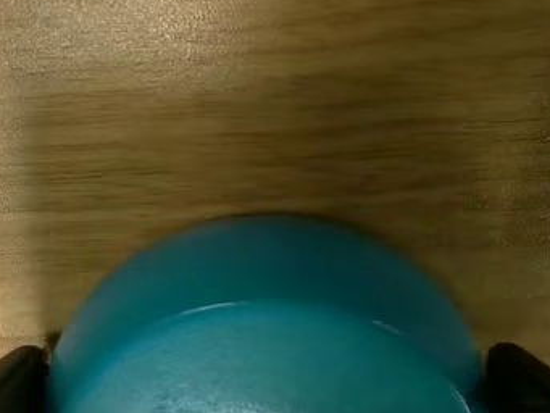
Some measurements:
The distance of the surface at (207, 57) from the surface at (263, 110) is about 0.4 inches.
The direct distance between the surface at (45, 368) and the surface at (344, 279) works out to 1.6 inches.
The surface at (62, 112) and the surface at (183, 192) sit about 0.8 inches from each other.
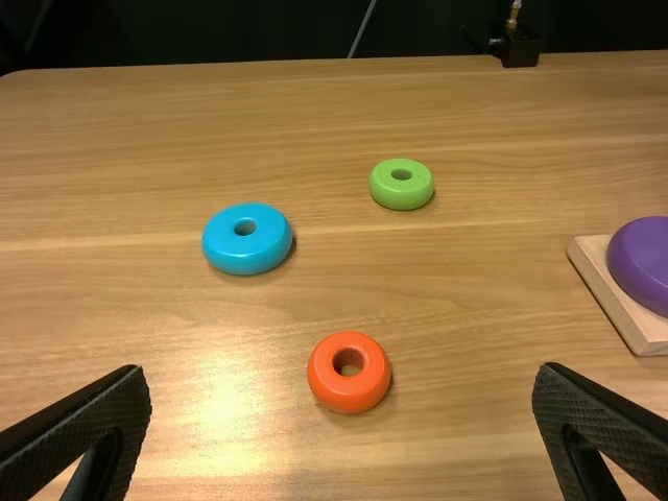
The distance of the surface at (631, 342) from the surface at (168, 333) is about 10.7 inches.
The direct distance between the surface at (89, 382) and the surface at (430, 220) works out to 9.8 inches.
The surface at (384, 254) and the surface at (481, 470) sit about 5.8 inches from each other.
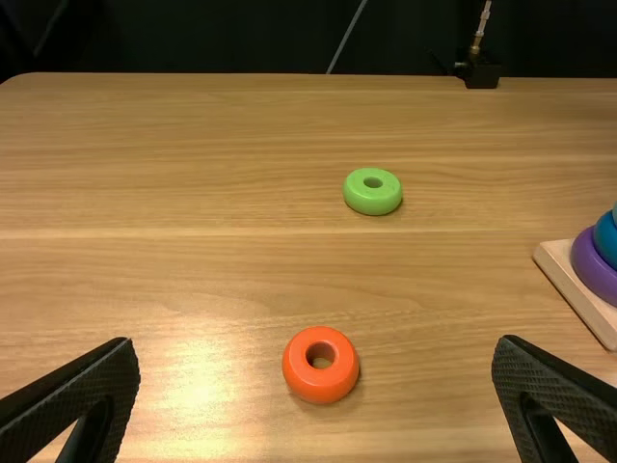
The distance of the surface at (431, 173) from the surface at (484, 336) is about 7.4 inches.
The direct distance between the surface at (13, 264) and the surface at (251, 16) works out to 18.9 inches.
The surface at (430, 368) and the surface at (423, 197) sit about 6.8 inches from each other.
